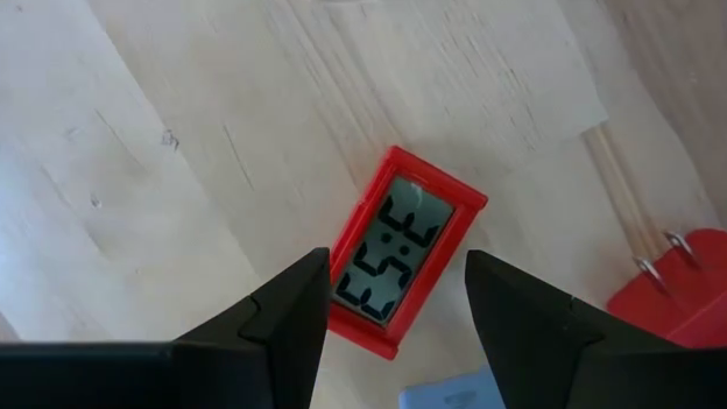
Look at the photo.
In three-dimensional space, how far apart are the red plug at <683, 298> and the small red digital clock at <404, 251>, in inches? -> about 3.6 in
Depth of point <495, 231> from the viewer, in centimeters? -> about 13.9 cm
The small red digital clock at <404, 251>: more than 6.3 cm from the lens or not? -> yep
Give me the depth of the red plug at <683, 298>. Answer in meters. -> about 0.121 m
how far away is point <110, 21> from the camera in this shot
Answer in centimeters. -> about 12.7 cm
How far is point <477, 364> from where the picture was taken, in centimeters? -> about 14.8 cm
